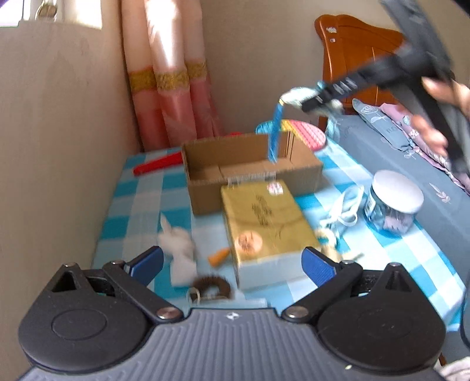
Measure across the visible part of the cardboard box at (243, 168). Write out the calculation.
Physical size ≈ 24.4 cm
Endpoints: (186, 179), (314, 155)
Size in pixels = sqrt((314 - 186)^2 + (179 - 155)^2) = 130 px
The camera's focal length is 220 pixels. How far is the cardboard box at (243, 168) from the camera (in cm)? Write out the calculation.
Distance = focal length * physical size / size in pixels = 220 * 24.4 / 130 = 41.3 cm
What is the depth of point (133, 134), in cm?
59.0
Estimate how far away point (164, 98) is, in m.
0.526
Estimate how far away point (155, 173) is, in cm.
46.2
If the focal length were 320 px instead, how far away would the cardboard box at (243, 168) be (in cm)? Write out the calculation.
Distance = focal length * physical size / size in pixels = 320 * 24.4 / 130 = 60.1 cm
